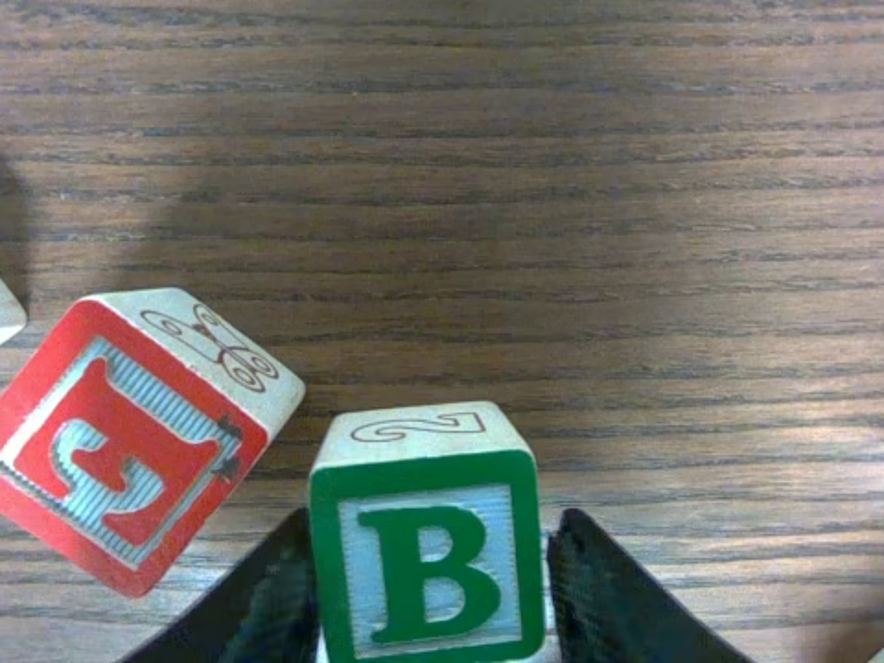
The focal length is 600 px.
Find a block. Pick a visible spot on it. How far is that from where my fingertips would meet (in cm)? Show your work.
Where the fingertips would meet: pixel (425, 544), depth ≈ 9.5 cm
Block: pixel (139, 415), depth ≈ 7.4 cm
Ahead = object depth - fingertip depth = 7.4 - 9.5 = -2.1 cm
Right of the fingertips ≈ -3.5 cm
Down from the fingertips ≈ -2.3 cm
Distance = √(ahead² + right² + down²) = √((-2.1)² + (-3.5)² + (-2.3)²) = 4.7 cm
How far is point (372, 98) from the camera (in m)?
0.101
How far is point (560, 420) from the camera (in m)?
0.108
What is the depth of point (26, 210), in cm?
9.9
